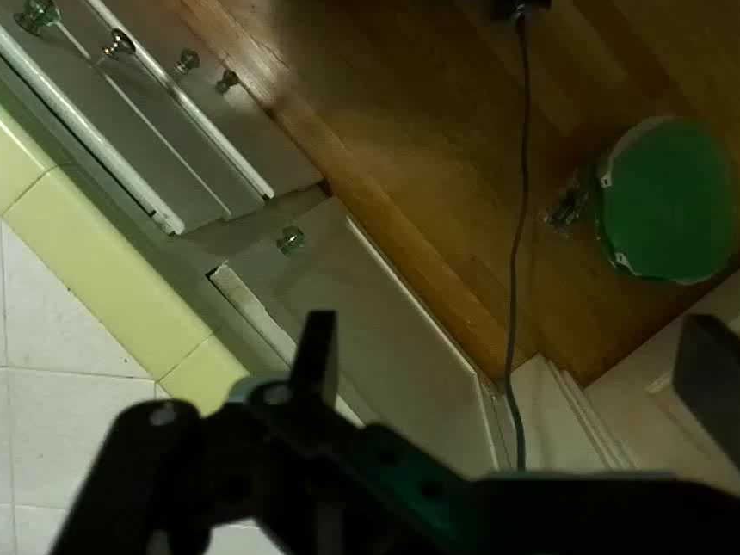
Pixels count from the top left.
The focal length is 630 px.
the wooden floor seen at <416, 148> depth (from camera) (cm): 97.9
the spot at pixel <459, 513> depth (from camera) (cm): 7.9
the spot at pixel <611, 317> depth (from camera) (cm): 101.8
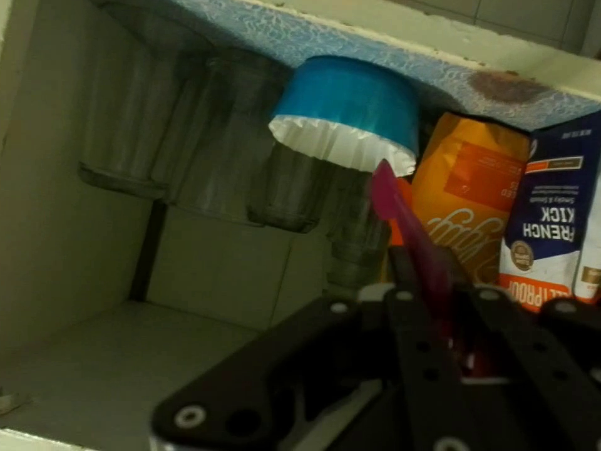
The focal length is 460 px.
the spoon seen at <414, 235> depth (from camera) (cm): 16.2
the blue-and-white coffee bag seen at <547, 207> depth (from camera) (cm): 31.0
the orange bag seen at <470, 182> depth (from camera) (cm): 36.7
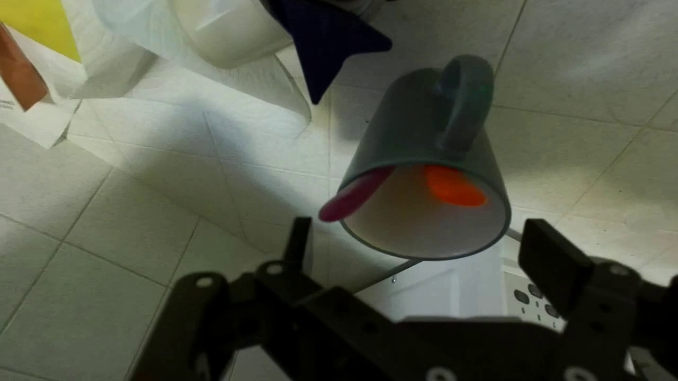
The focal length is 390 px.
the spot at pixel <160, 129> depth (from camera) (cm): 35.5
the grey mug seen at <407, 122> depth (from camera) (cm): 20.2
the spot at pixel <2, 359> depth (from camera) (cm): 31.4
